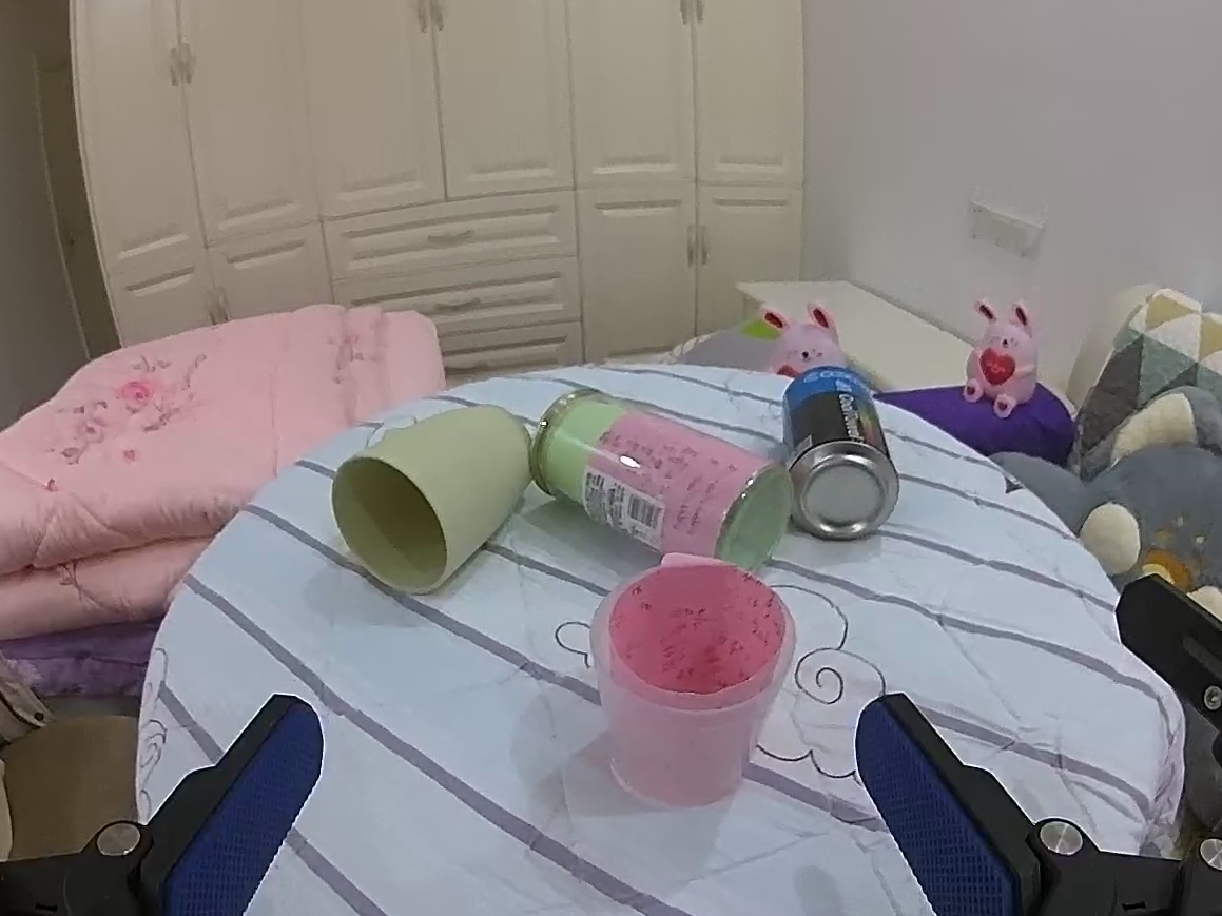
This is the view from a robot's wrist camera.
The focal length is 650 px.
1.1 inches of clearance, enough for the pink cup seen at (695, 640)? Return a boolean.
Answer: False
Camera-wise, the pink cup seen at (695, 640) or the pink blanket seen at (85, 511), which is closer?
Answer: pink cup
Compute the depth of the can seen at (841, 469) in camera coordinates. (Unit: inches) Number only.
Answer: 12.6
